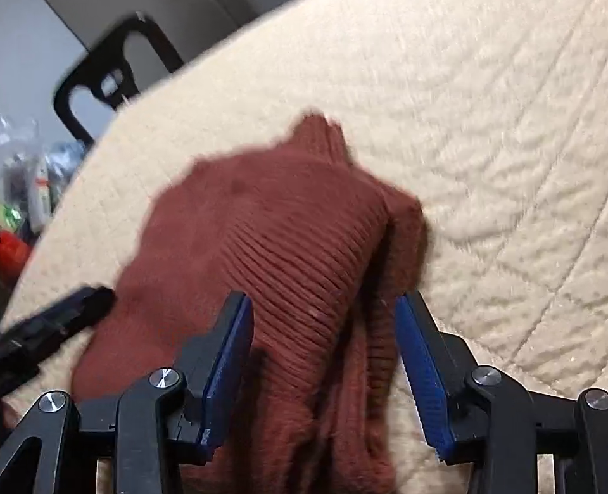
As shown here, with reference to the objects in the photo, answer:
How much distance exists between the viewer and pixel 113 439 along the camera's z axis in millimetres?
70

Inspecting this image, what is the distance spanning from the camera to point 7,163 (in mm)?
580

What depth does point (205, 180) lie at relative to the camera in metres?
0.234

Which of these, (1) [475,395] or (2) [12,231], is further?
(2) [12,231]

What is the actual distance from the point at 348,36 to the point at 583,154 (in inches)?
11.04

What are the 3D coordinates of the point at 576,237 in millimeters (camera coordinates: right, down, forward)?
(105, -1, 124)

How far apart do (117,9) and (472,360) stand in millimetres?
1423

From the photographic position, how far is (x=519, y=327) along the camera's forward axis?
122 millimetres

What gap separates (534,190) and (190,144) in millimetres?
349

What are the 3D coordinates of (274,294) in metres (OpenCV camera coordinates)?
(-0.011, 0.017, 0.142)

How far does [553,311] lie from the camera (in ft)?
0.384

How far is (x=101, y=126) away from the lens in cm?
103.3

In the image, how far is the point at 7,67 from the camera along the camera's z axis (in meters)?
0.909

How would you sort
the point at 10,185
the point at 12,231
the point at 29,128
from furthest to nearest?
the point at 12,231 → the point at 10,185 → the point at 29,128

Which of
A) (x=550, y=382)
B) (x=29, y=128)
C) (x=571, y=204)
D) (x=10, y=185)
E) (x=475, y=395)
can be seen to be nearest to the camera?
(x=475, y=395)

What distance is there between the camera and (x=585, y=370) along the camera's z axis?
9.9 centimetres

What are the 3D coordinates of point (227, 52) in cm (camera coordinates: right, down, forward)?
(-12.5, -30.7, 55.9)

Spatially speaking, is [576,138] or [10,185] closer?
[576,138]

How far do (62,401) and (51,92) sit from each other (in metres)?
1.406

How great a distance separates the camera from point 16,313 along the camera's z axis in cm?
45.8

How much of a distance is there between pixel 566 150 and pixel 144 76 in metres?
1.043

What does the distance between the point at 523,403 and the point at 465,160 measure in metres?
0.138

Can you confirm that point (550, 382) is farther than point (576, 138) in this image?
No
